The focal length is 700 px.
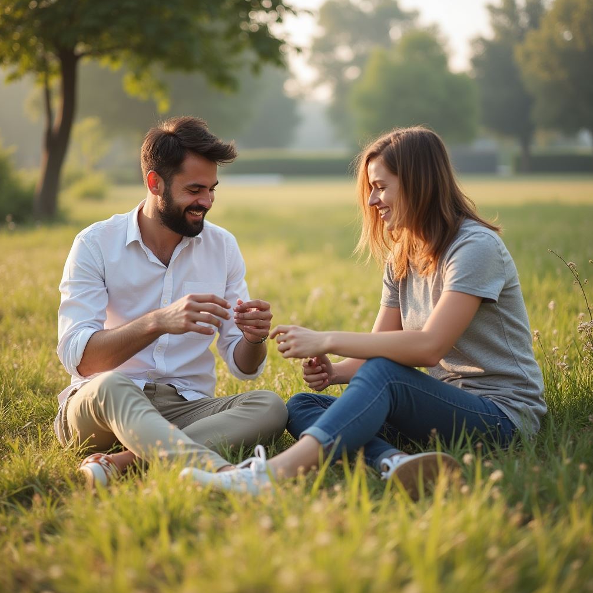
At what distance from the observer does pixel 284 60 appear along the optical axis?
15.1 m

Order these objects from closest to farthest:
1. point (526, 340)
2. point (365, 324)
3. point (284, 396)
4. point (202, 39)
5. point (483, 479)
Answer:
point (483, 479) < point (526, 340) < point (284, 396) < point (365, 324) < point (202, 39)

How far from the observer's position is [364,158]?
371 cm

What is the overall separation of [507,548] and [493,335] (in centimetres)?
134

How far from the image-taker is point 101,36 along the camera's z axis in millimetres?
14613

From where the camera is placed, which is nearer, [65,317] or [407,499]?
[407,499]

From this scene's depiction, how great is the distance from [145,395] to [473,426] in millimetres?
1613

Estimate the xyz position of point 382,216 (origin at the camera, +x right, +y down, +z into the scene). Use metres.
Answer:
(0.45, -0.42, 3.61)

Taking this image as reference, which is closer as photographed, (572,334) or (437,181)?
(437,181)

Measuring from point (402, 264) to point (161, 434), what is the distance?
59.4 inches

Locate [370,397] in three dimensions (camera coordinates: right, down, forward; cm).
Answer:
(32, 44, 302)

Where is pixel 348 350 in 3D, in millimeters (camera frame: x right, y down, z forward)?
(240, 248, 3187)

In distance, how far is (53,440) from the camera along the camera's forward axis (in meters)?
3.82

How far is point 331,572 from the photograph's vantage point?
192 cm

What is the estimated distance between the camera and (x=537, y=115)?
2107 inches

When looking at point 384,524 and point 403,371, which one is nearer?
point 384,524

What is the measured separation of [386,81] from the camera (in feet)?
203

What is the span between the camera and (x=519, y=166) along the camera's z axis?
6296 cm

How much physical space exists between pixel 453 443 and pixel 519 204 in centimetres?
1844

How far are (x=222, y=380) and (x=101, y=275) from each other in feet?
4.79

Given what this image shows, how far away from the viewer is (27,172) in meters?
18.4

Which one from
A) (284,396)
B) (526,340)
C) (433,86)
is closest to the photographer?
(526,340)

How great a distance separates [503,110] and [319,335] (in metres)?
66.8
